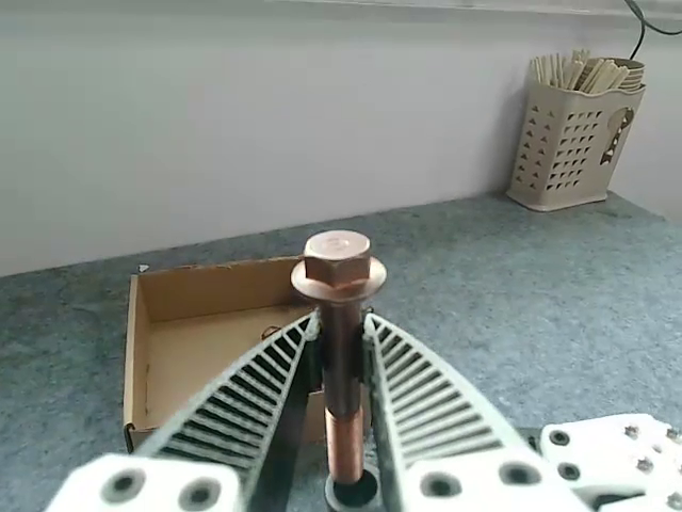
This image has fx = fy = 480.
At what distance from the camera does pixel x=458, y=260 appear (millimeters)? Looks like 524 mm.
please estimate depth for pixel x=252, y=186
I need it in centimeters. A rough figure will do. It's about 51 cm away.
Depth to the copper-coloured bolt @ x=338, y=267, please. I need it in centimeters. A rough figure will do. 11 cm, roughly.
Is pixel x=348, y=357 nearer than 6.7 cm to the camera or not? No.
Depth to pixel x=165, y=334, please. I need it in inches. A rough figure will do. Approximately 15 in.
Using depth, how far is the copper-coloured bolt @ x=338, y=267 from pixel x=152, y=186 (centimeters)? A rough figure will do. 40 cm or so.
